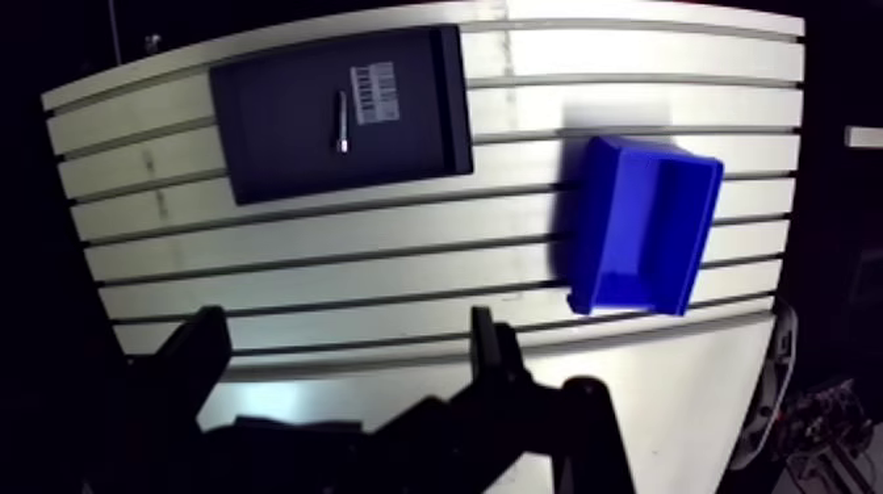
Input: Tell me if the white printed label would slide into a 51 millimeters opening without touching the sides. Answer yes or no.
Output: yes
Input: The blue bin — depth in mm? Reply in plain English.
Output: I'd estimate 451 millimeters.
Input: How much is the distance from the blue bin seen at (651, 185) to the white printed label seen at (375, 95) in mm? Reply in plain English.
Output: Roughly 270 millimeters in a straight line.
